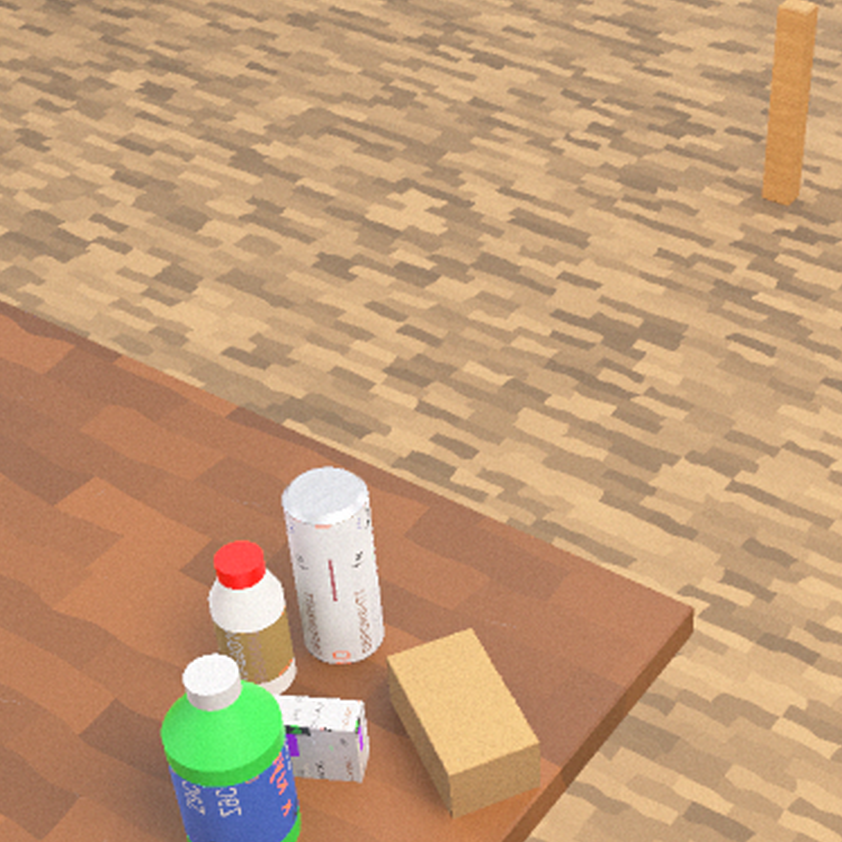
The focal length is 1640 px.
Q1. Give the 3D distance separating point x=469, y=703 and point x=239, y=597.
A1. approximately 15.7 centimetres

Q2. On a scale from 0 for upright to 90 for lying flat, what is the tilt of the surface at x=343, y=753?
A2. approximately 0°

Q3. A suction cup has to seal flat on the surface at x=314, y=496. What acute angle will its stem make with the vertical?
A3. approximately 0°

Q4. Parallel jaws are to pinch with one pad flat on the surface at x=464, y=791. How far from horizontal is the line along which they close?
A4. approximately 0°

